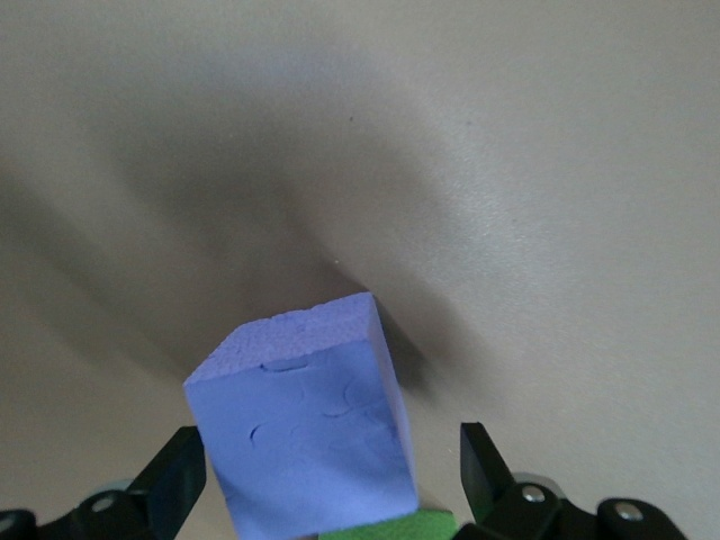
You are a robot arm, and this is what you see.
### What distance is the purple block from the robot's fingertips? A rough figure will do. Tell me briefly.
The purple block is 5 centimetres away.

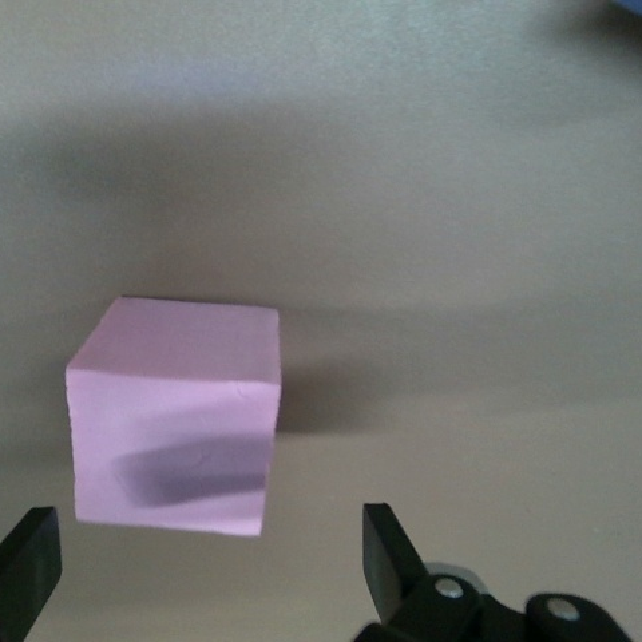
### What distance is the purple block @ (173, 387) from the robot's fingertips? A rough figure will do. Tell me briefly.
The purple block @ (173, 387) is 4 centimetres away.

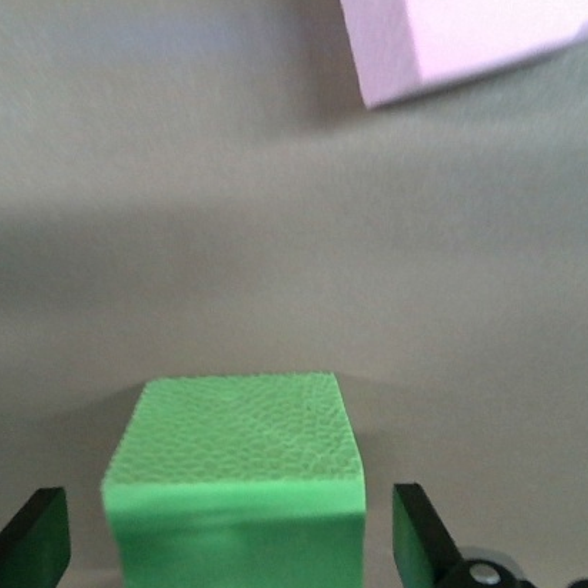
### What distance is the pink block @ (438, 17) from the robot's fingertips? A rough figure will do. Tell me briefly.
The pink block @ (438, 17) is 13 centimetres away.

